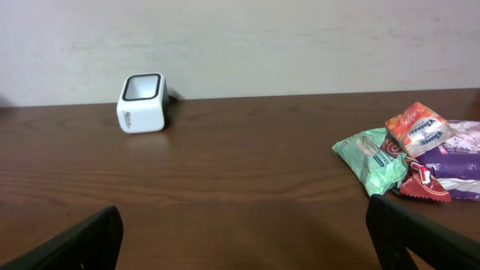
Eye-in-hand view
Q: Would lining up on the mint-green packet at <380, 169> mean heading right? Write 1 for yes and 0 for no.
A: 1
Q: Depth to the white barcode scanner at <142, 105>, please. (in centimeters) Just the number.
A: 46.6
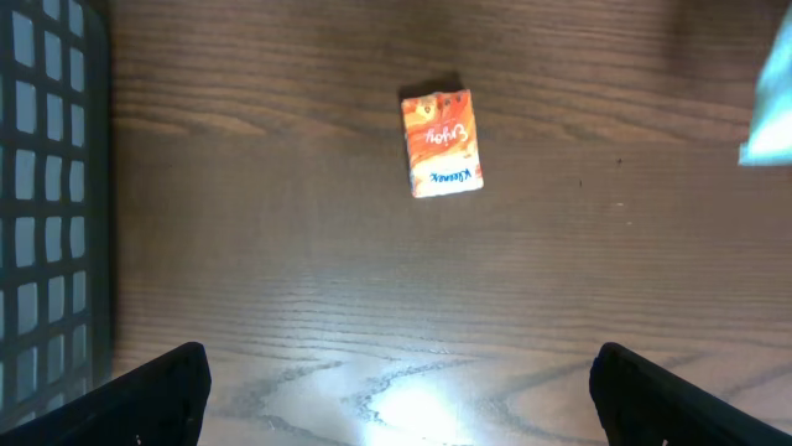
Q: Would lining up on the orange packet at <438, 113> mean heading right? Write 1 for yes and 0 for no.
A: 1
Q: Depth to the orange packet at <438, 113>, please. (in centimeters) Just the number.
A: 29.4
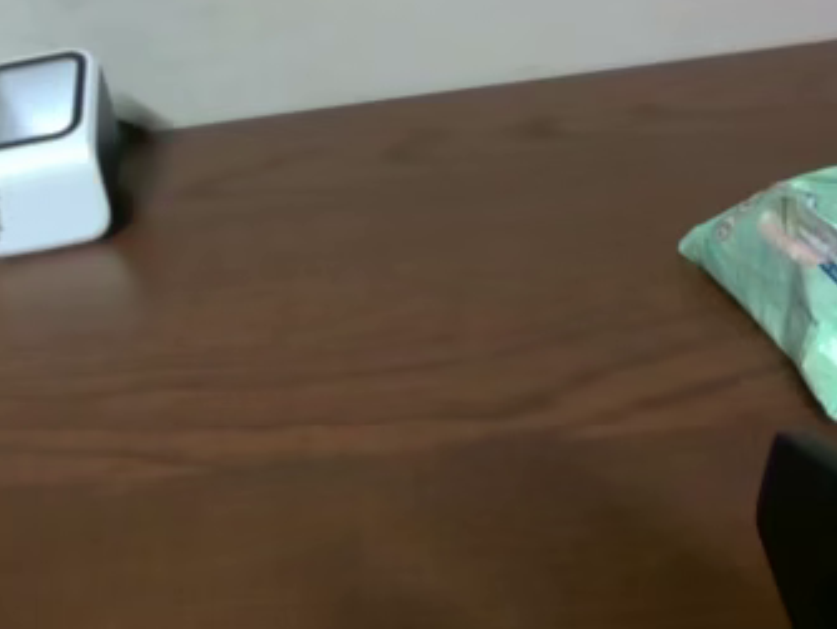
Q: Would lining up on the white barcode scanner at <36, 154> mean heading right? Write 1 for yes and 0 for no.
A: 0
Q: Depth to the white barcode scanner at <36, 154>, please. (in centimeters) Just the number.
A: 47.5
